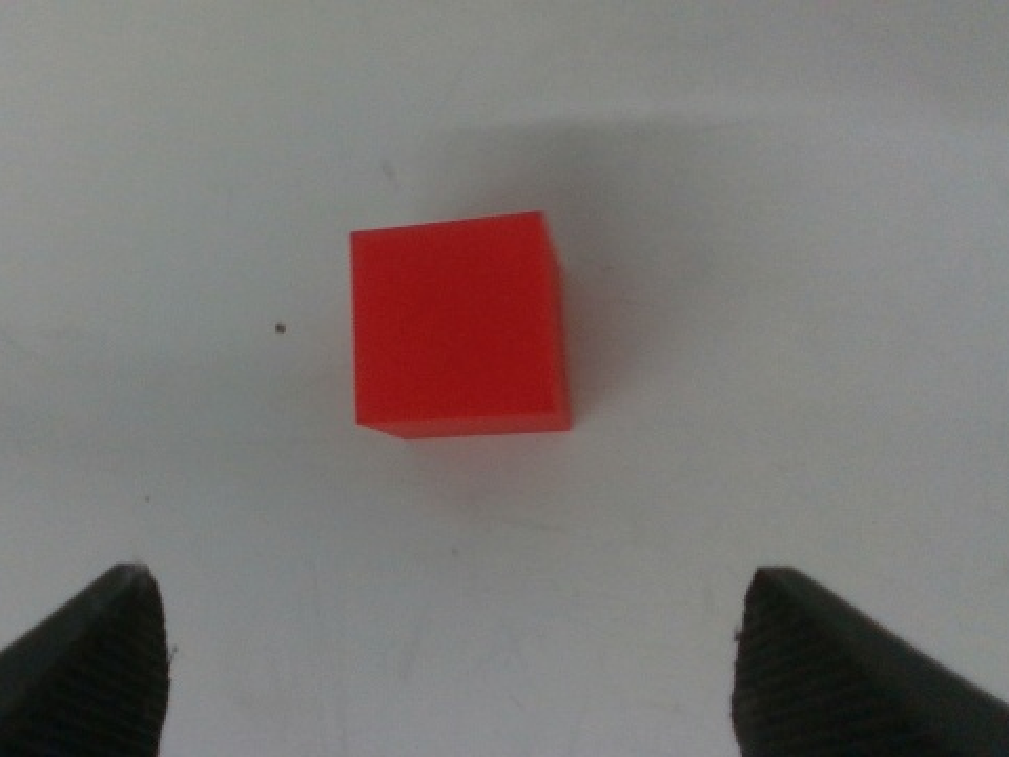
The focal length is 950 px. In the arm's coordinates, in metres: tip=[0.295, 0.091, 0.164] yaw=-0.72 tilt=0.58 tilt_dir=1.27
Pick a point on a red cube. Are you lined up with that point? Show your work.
Red cube: pixel (457, 326)
Where the gripper would land: (569, 580)
Error right in the picture ≈ -0.019 m
Error up in the picture ≈ 0.061 m
Picture right, in the arm's axes = (cos(yaw), sin(yaw)) = (cos(-0.72), sin(-0.72)) = (0.752, -0.659)
Picture up, in the arm's axes = (-sin(yaw), cos(yaw)) = (0.659, 0.752)
Move = error right × picture right + error up × picture up = -0.019 × (0.752, -0.659) + 0.061 × (0.659, 0.752) = (0.026, 0.058) m
New position = tip + move = (0.295, 0.091) + (0.026, 0.058) = (0.321, 0.149) m
Length of the move = √(0.026² + 0.058²) = 0.064 m
Lined up (within 0.02 m)? 0.064 ≥ 0.02, so no
